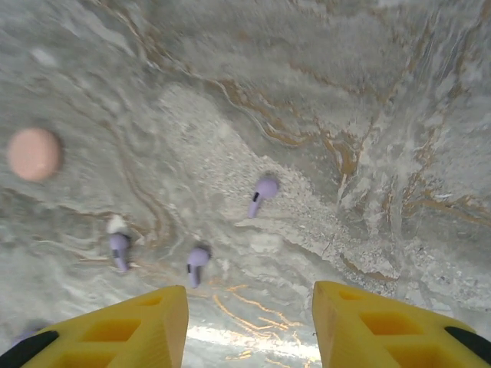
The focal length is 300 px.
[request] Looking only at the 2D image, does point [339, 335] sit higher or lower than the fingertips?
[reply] In the 2D image, point [339, 335] appears lower than the fingertips.
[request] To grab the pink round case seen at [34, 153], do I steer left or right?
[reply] The pink round case seen at [34, 153]? left.
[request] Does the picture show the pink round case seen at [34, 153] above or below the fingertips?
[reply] The pink round case seen at [34, 153] appears above the fingertips in the picture.
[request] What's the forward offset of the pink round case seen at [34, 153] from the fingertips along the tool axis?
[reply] 7.1 in.
